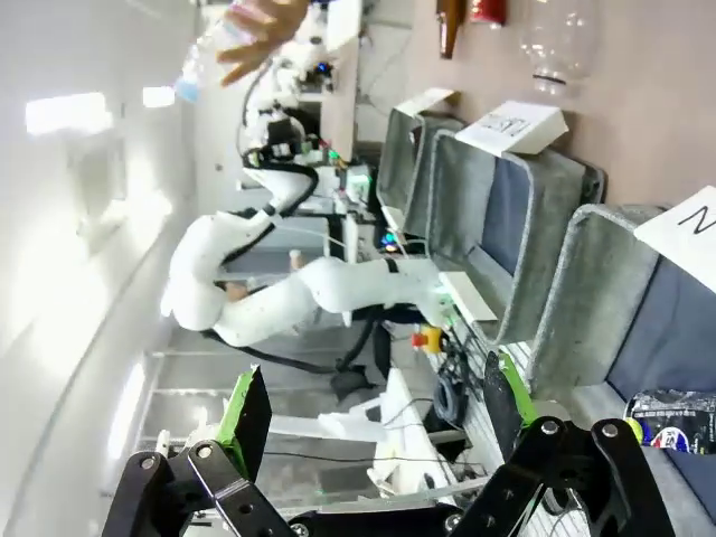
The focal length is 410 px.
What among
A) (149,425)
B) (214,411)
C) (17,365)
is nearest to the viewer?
(17,365)

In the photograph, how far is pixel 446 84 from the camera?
0.765 m

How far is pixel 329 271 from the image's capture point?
0.929 m

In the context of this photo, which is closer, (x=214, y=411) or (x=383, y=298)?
(x=383, y=298)

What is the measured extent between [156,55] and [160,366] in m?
3.254

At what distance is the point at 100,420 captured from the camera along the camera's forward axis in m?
2.465

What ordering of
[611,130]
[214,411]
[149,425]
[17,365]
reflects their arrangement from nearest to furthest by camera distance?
[611,130]
[17,365]
[149,425]
[214,411]

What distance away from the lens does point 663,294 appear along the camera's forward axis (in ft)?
0.982

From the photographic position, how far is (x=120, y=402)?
2.868 metres

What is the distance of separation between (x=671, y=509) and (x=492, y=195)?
50.6 cm

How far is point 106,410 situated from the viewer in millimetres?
2607

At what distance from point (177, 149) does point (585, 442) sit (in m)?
5.185

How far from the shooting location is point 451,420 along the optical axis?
1037mm

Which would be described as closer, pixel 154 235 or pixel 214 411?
pixel 214 411

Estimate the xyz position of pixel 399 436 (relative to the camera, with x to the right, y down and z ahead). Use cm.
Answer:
(13.0, 49.4, 118.8)

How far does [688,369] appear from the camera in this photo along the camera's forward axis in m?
0.267

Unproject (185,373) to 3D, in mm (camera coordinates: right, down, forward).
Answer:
(-1721, 957, 3727)

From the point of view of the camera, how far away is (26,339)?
168.6cm

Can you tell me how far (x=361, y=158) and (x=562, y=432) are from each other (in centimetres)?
208.0

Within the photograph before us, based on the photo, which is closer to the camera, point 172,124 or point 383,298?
point 383,298

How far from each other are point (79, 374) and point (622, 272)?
2.980 metres

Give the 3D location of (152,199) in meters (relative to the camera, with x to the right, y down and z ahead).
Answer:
(-2.136, -0.805, 3.812)

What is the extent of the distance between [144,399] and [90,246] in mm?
1517
